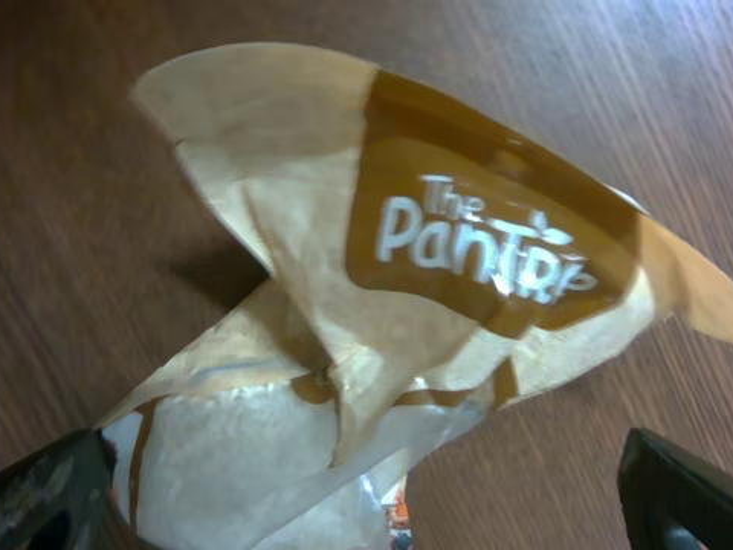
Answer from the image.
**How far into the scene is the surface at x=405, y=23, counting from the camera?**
16.4 centimetres.

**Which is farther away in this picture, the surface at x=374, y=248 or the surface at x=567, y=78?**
The surface at x=567, y=78.

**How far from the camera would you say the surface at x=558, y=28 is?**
16.0 centimetres.

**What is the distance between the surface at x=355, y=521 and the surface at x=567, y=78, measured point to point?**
15.5 centimetres.

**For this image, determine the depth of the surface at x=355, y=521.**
14.6 centimetres.

